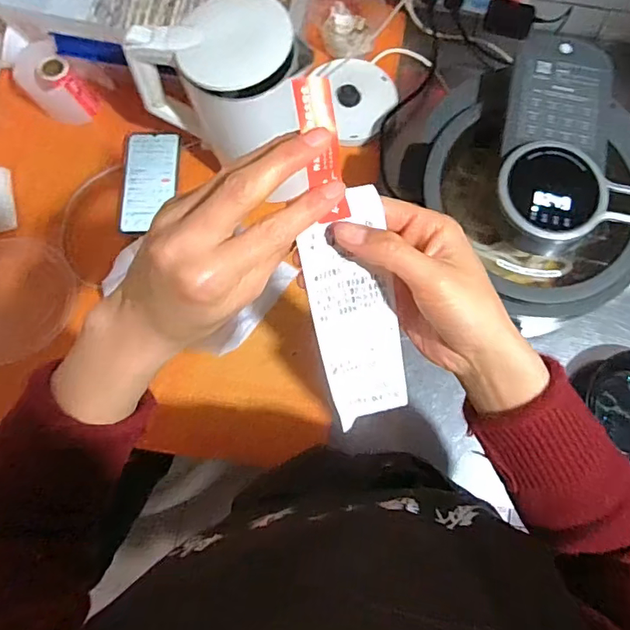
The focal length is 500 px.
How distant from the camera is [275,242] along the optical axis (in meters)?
0.270

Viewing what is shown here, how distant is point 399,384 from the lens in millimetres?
342

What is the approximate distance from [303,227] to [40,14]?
0.742m

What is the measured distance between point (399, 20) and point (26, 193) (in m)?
0.660

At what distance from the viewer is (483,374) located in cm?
30.6

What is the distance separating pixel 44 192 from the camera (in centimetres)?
82.1

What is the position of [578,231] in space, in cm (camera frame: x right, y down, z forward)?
(27.9, -8.9, 47.7)

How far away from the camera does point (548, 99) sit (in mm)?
530

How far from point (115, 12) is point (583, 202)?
2.572 feet

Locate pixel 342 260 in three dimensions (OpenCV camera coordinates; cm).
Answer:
(1.9, -3.3, 29.8)

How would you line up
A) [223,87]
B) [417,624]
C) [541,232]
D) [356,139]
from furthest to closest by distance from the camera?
[356,139]
[223,87]
[541,232]
[417,624]

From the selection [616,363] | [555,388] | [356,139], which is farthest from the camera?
[356,139]

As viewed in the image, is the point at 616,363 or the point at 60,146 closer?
the point at 616,363

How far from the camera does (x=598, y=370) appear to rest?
0.675 m

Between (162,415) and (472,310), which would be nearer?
(472,310)

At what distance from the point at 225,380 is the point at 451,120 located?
0.458 m

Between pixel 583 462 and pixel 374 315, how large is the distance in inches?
6.76

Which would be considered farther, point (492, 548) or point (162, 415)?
point (162, 415)

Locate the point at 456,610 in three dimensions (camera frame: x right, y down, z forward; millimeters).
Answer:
(78, 157, 263)

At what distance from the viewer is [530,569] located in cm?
29.0

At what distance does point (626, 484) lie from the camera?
319 millimetres

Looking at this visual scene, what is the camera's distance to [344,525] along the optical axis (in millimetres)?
319

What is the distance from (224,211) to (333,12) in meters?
0.717
